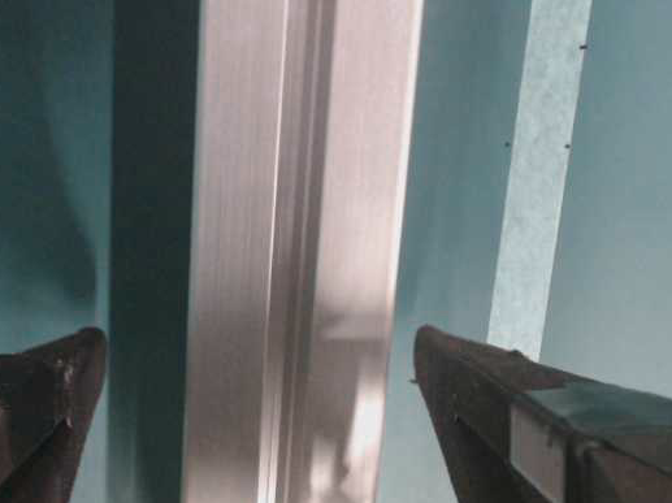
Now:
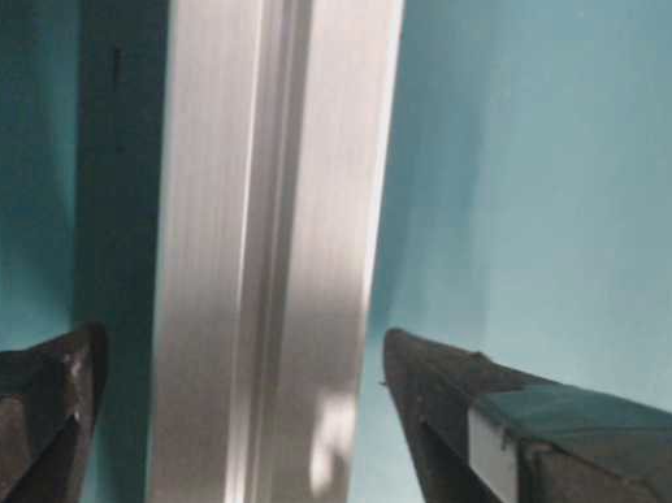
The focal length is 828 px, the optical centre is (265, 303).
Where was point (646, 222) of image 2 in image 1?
out of view
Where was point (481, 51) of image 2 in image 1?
[665, 60]
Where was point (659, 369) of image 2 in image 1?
out of view
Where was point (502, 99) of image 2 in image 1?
out of view
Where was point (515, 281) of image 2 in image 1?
out of view
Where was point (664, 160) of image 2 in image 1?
out of view
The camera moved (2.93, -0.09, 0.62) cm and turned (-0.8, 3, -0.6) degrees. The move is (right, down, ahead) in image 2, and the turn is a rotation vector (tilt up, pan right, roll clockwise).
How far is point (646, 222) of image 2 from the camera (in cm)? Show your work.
Match in image 1: out of view, so can't triangulate
Depth by eye ≈ 16.6 cm
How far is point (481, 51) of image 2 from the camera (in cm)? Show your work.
Match in image 1: (665, 60)
Lens distortion: small
Without the rotation = (665, 60) rotated by (0.8, -3, 0.6) degrees = (617, 57)
Parallax in x = 617 − 481 = 136 px
Pixels from centre = 617 − 265 = 352 px
Depth = (focal length × move right − pixels from centre × move ahead) / parallax = (828 × 2.93 − 352 × 0.62) / 136 = (2426.04 − 218.24) / 136 = 2207.8 / 136 = 16.2 cm
